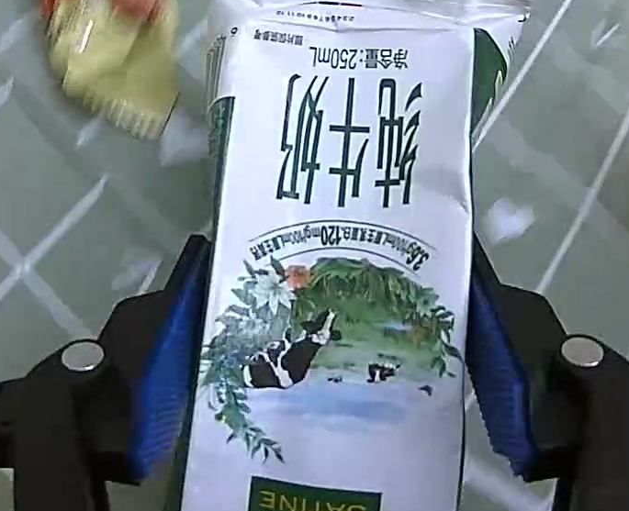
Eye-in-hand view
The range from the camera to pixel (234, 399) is 9.8 cm.
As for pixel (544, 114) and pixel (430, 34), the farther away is pixel (544, 114).
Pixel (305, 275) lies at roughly 10.4 cm from the camera.
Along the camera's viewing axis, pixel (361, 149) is 10.9 cm out.
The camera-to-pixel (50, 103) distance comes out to 16.1 cm.
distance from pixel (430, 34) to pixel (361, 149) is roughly 3.1 cm
